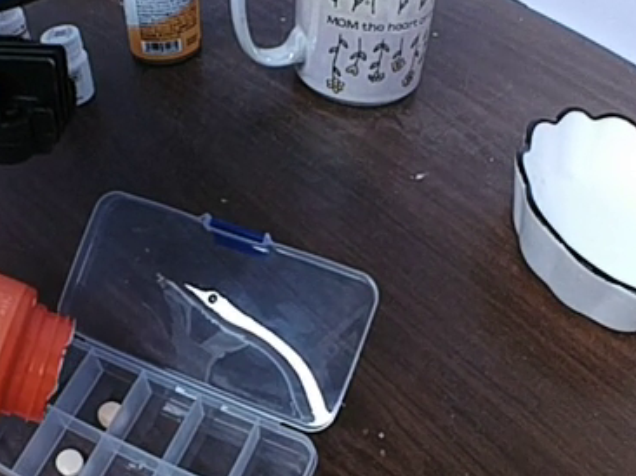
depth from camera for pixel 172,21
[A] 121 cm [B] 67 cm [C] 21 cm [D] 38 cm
[D]
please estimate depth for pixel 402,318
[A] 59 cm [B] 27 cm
[B]
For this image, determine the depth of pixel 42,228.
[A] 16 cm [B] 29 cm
[B]
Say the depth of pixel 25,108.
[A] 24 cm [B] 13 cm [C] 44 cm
[B]
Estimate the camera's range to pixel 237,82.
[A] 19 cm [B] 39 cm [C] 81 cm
[B]
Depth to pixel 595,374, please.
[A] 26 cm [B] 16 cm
[A]
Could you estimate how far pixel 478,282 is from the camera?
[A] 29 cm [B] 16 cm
[A]
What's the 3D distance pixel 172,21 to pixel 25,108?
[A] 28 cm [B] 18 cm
[A]
